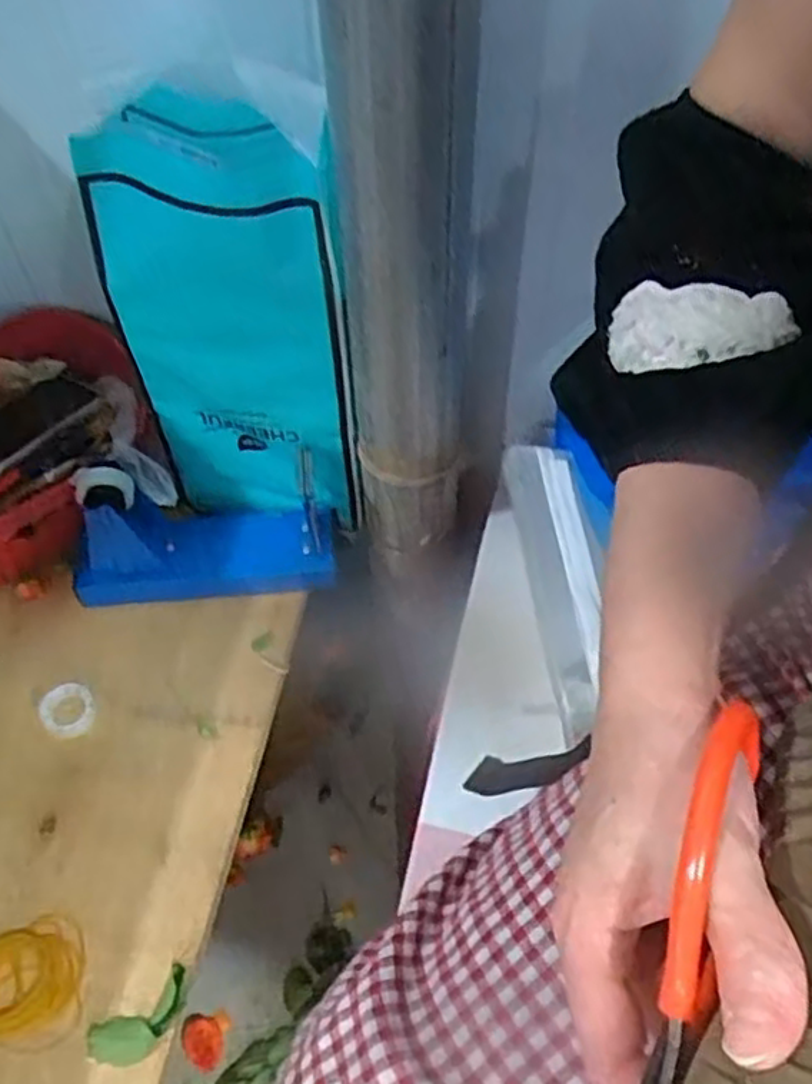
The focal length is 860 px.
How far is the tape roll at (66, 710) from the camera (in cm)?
62.9
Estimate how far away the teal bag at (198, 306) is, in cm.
57.2
